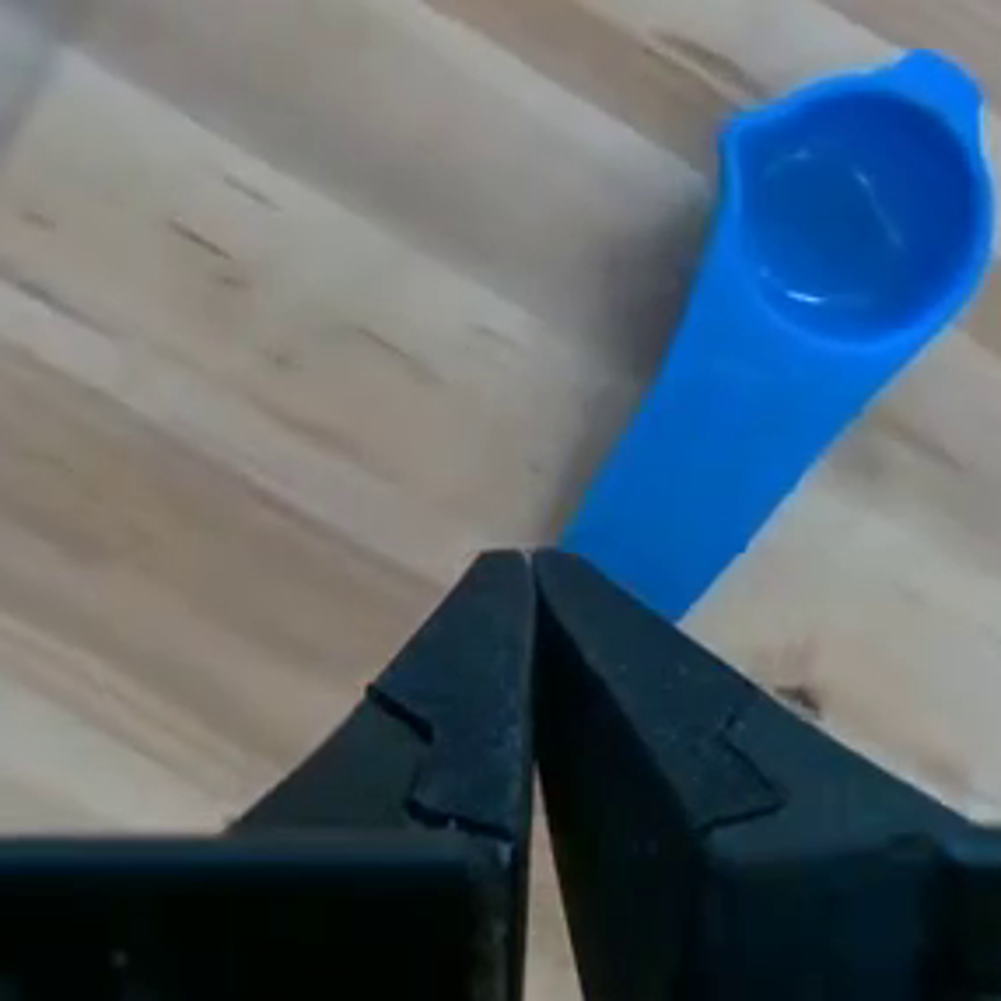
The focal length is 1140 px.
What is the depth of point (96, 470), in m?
0.231
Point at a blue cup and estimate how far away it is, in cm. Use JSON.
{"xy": [817, 348], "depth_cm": 22.3}
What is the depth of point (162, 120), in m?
0.227
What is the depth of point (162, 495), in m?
0.232
